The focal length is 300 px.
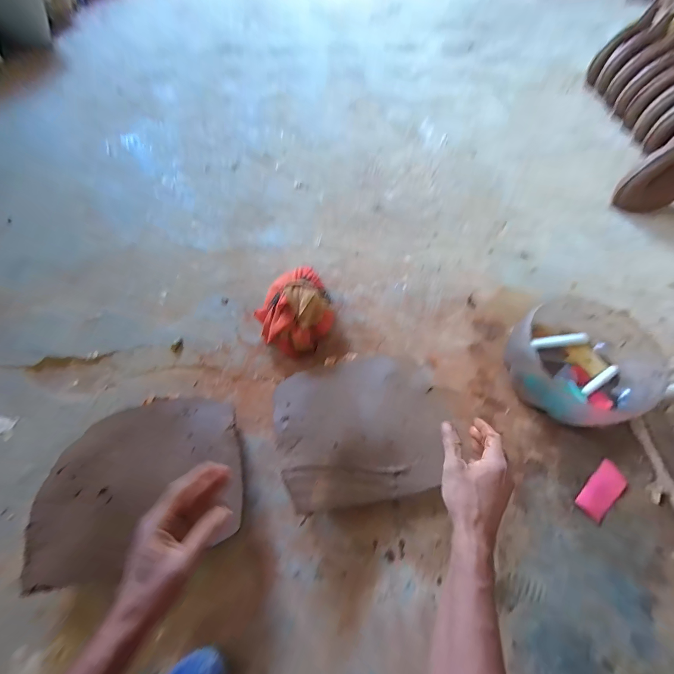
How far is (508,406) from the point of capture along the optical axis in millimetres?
613

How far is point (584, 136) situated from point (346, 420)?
4.463 ft

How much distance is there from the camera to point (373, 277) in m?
0.773

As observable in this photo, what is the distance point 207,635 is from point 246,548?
112 mm

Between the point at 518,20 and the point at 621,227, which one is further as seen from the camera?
the point at 518,20

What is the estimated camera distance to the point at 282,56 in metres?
1.355

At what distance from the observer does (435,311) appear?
0.721 m

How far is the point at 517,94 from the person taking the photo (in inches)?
46.41

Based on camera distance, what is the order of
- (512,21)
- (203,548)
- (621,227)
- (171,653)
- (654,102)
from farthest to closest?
(512,21) > (654,102) > (621,227) > (171,653) > (203,548)

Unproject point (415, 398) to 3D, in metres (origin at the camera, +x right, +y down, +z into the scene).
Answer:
(0.144, 0.112, 0.541)

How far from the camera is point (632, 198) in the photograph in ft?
2.838

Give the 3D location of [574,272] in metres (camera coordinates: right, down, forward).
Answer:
(0.625, -0.169, 0.782)

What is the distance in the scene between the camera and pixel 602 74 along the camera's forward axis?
115.3 centimetres

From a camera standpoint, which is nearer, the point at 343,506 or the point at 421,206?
the point at 343,506

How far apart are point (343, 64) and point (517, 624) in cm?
180.7

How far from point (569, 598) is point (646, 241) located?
2.970ft

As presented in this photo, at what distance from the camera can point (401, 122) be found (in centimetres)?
109.9

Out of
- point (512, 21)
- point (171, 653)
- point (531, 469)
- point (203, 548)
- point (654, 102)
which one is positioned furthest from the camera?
point (512, 21)

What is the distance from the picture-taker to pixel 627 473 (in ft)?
1.814

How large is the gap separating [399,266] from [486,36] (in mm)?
1566

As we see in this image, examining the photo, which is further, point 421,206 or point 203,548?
point 421,206

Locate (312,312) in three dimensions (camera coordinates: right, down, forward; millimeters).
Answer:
(-49, -51, 608)

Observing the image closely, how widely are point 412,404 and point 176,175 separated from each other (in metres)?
0.963
